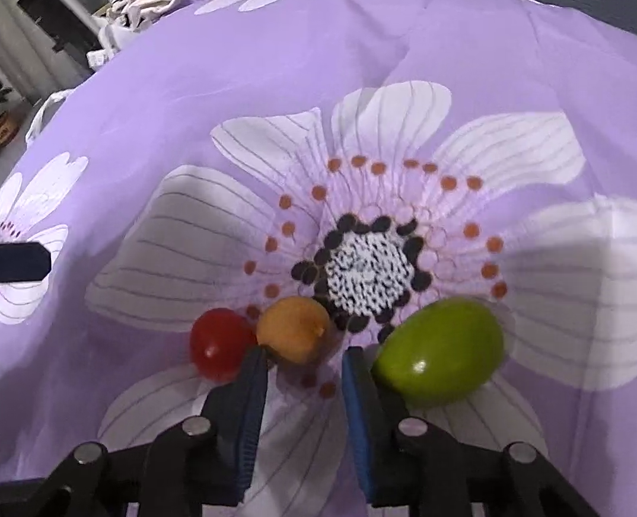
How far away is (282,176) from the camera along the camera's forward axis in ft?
0.491

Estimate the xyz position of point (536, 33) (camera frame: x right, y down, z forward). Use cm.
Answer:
(18.0, -18.6, 21.7)

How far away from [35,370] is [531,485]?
214 mm

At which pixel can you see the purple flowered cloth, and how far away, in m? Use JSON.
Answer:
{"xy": [426, 57], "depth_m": 0.213}

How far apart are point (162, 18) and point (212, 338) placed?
1.870 feet

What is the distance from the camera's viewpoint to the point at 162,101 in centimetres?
25.2

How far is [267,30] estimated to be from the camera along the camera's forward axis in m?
0.284

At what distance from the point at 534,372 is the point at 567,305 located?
0.026 metres

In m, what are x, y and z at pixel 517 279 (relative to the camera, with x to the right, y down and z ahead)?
(0.070, 0.007, 0.114)

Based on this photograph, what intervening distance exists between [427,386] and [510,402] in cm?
3.7

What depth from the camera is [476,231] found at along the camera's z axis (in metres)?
0.122

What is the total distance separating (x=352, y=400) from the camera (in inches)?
3.67

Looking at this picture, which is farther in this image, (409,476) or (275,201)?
(275,201)

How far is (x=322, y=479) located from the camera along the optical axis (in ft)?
0.363

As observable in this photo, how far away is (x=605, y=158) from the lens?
0.132m

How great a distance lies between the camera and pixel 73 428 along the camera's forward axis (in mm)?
110

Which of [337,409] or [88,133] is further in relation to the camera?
[88,133]

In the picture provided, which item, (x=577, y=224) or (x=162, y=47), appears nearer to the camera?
(x=577, y=224)
